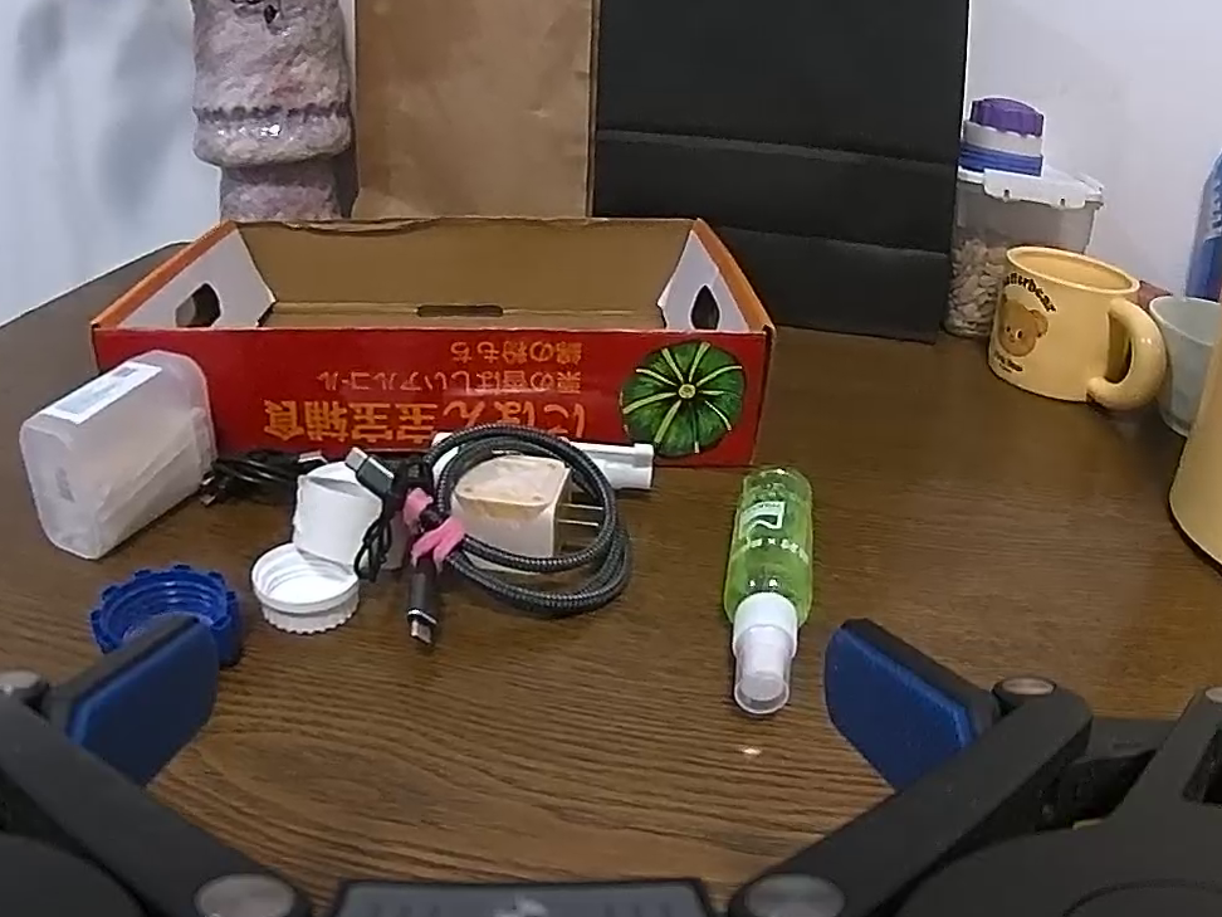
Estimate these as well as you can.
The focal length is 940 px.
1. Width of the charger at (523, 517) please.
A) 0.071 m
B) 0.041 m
B) 0.041 m
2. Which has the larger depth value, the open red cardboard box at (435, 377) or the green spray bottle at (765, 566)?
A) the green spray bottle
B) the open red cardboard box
B) the open red cardboard box
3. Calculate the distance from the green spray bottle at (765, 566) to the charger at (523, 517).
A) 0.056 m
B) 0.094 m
B) 0.094 m
